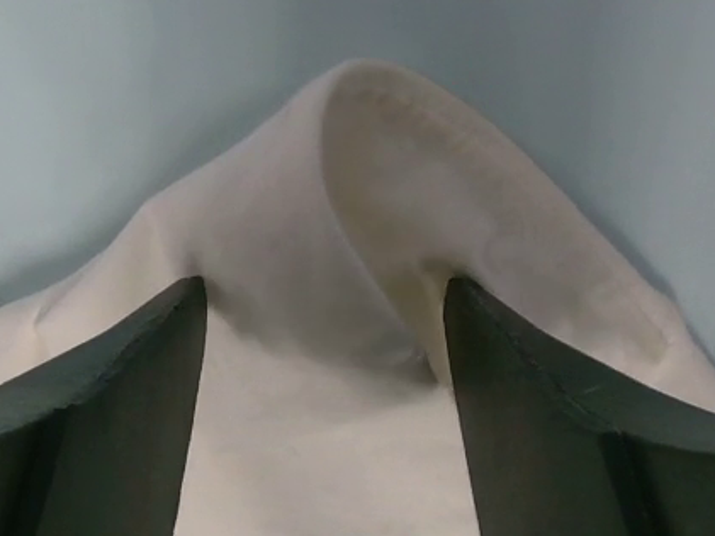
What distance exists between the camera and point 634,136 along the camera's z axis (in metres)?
0.134

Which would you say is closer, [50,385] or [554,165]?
[50,385]

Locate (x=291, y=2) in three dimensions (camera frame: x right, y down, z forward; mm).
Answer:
(-14, -56, 138)

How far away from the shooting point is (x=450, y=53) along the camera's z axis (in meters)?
0.136

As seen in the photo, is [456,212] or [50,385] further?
[456,212]

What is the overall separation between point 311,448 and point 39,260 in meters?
0.097

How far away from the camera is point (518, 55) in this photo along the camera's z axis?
132 millimetres

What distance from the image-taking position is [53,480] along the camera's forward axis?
0.064 meters

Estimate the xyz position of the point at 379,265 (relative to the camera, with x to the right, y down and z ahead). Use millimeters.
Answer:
(4, -1, 136)

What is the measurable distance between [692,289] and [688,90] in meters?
0.043

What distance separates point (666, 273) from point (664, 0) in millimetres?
56

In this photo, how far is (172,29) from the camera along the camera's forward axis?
14.8 centimetres

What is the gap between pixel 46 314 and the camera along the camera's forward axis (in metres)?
0.177

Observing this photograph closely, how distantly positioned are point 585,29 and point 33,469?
0.118 meters

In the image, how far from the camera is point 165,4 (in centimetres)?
14.5

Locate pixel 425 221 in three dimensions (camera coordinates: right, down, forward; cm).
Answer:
(1.3, -0.9, 13.2)

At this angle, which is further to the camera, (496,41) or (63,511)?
(496,41)

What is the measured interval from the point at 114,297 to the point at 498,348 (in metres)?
0.100

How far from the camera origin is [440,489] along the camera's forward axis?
17.1 cm

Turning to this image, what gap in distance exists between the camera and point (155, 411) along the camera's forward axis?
0.326 ft
